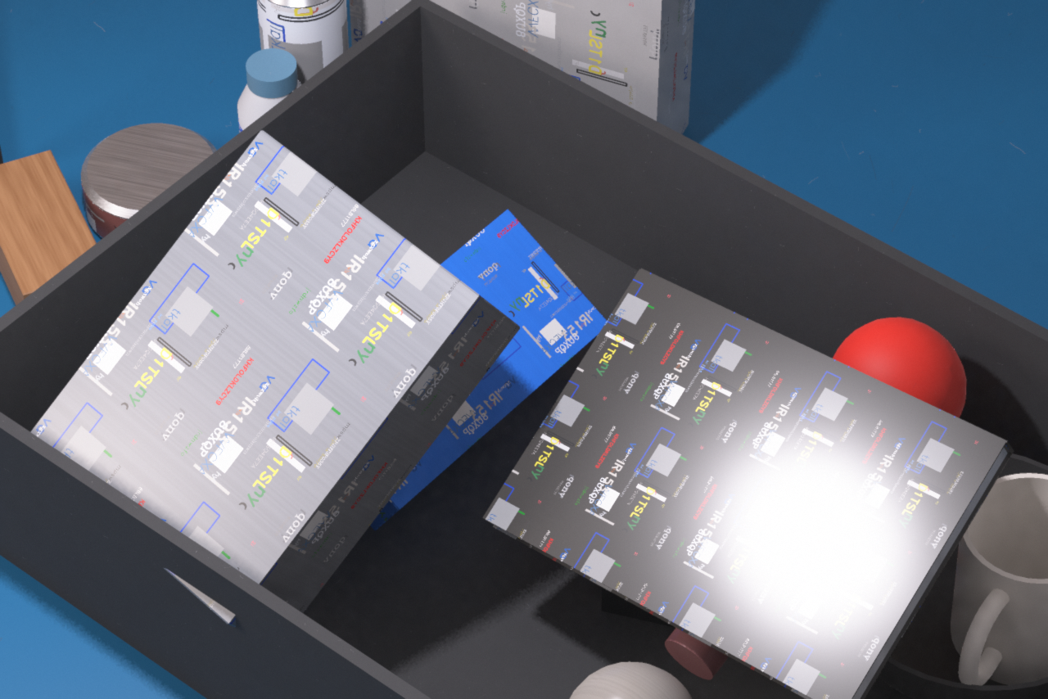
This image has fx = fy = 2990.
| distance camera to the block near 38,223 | 1.76 m |
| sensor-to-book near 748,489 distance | 1.50 m |
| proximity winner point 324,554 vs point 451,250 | Point 324,554 |
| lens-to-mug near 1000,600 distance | 1.48 m |
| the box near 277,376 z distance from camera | 1.52 m |
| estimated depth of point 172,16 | 1.95 m |
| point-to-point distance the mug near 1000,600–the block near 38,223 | 0.63 m |
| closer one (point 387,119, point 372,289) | Point 372,289 |
